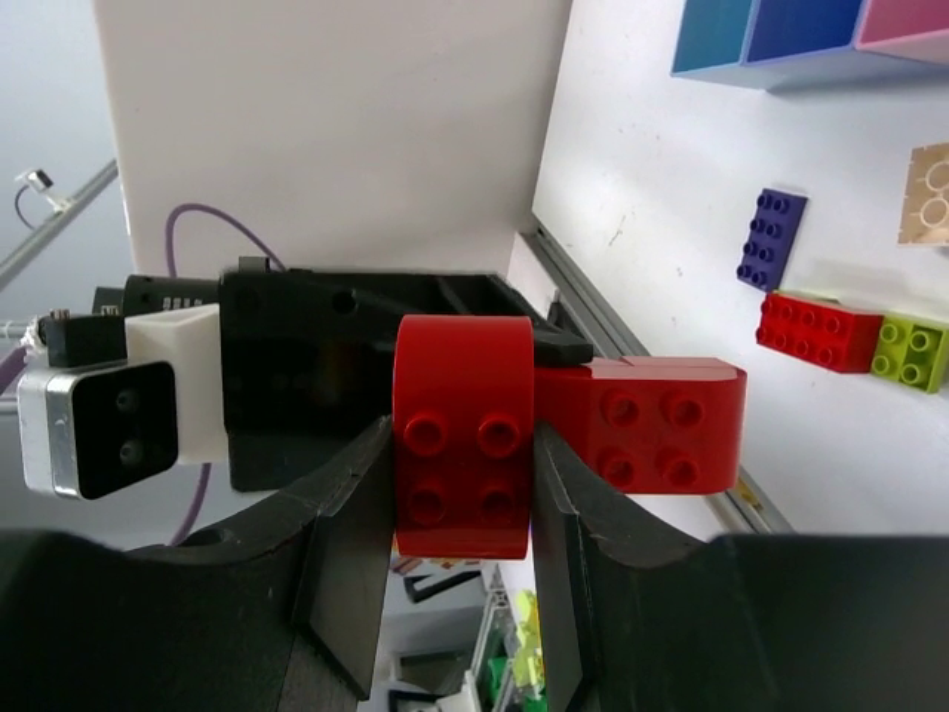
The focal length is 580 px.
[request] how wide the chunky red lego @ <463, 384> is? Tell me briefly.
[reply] Maybe 3.0cm.
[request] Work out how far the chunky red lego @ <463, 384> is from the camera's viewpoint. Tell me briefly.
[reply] That's 12.8cm.
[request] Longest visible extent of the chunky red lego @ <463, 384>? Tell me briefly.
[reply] Around 5.6cm long.
